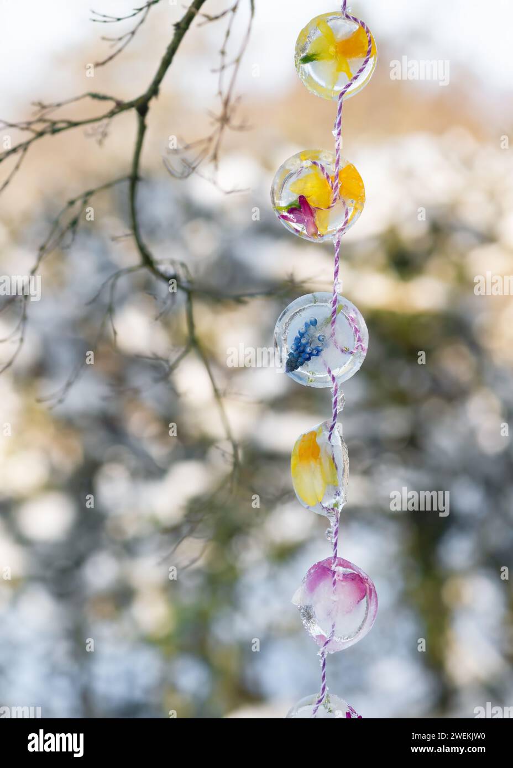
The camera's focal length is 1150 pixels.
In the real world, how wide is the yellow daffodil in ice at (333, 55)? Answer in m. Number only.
0.048

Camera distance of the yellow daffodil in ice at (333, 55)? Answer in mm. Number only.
661

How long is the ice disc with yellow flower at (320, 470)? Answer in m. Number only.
0.053

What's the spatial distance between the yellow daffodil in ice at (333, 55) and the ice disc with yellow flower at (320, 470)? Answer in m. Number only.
0.240

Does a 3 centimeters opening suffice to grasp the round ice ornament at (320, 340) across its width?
no

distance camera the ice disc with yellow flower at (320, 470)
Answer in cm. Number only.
68.2

